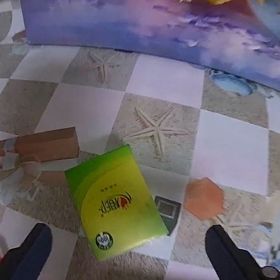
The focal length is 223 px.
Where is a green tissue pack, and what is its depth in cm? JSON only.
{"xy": [115, 202], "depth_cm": 13.3}
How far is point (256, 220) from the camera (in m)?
0.145
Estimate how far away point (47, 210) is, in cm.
15.8
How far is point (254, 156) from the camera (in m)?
0.161
